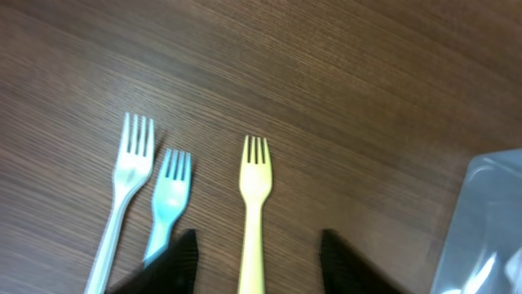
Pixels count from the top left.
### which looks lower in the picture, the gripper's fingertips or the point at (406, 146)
the gripper's fingertips

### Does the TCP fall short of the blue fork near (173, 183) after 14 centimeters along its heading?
no

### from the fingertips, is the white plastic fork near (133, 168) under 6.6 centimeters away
no

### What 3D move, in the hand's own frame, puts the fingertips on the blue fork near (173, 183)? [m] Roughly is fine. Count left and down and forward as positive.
0.07, 0.04, 0.10

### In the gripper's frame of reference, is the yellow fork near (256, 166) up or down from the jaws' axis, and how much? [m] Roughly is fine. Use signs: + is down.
0.04

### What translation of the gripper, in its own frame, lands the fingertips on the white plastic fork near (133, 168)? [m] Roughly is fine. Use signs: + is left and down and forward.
0.10, 0.03, 0.11

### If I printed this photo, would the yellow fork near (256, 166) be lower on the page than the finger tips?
no

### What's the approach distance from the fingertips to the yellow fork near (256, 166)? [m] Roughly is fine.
0.12

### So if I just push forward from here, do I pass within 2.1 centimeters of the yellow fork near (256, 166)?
no

